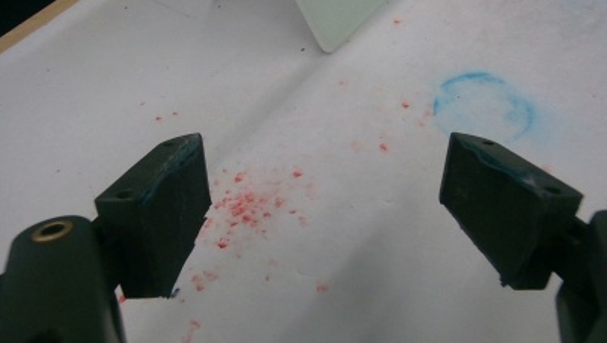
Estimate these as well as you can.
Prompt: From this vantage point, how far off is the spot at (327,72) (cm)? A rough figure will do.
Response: about 20 cm

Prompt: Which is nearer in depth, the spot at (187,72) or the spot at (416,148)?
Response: the spot at (416,148)

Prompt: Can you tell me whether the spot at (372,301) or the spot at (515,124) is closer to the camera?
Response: the spot at (372,301)

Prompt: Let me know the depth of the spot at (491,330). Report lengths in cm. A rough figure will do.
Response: about 11 cm

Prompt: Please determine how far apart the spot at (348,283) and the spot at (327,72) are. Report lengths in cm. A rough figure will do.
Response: about 13 cm

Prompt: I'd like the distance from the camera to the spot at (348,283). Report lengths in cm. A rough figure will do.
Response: about 13 cm

